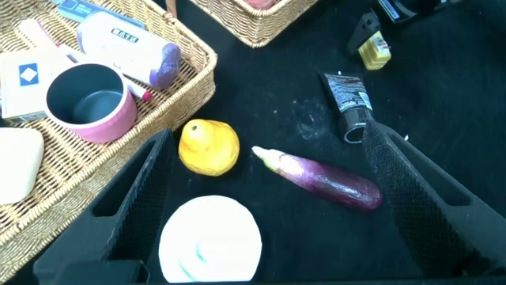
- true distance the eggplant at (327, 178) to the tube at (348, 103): 4.6 inches
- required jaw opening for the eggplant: 1.5 inches
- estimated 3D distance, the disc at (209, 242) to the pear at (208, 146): 4.2 inches
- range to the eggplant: 12.3 inches
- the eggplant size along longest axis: 6.6 inches
